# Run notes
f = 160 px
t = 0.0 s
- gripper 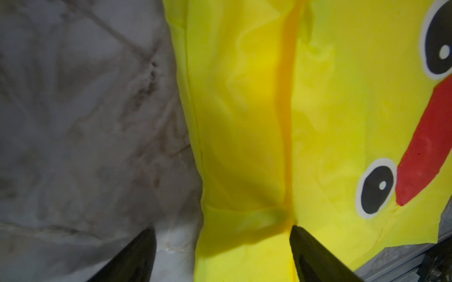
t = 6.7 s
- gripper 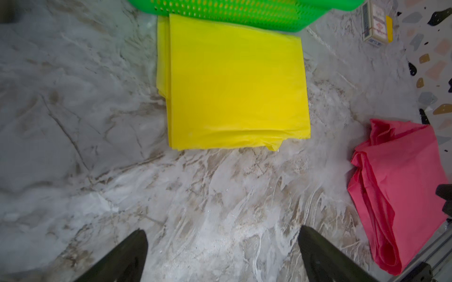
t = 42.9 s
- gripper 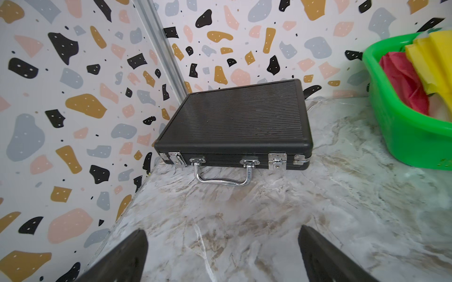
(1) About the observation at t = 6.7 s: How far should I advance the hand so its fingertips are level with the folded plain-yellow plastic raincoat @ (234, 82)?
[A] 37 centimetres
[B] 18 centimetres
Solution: B
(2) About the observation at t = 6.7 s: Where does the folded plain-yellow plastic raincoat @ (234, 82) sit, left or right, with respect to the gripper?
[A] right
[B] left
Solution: A
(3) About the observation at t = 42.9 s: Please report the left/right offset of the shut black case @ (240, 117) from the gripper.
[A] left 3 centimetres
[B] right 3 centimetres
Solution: B
